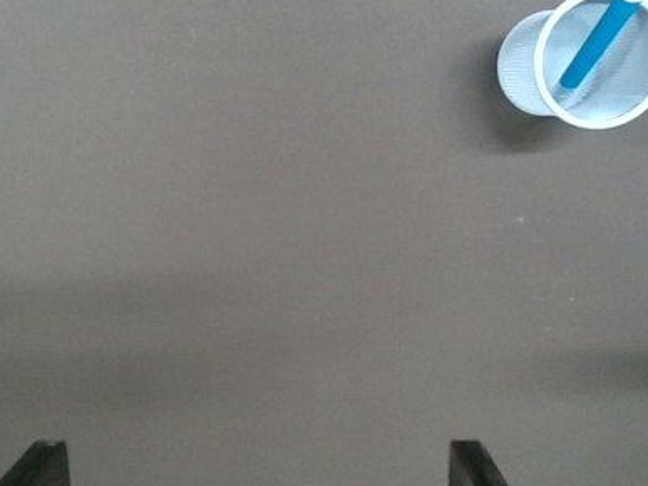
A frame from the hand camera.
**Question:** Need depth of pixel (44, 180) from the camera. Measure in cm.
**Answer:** 53.7 centimeters.

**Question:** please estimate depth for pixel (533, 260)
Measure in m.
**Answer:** 0.563 meters.

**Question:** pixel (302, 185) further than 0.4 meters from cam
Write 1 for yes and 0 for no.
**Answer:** 1

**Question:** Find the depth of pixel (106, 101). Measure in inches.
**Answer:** 20.6 inches.

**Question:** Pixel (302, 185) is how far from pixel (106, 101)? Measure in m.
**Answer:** 0.176 meters.

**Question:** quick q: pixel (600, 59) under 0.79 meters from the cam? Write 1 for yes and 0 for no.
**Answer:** 1

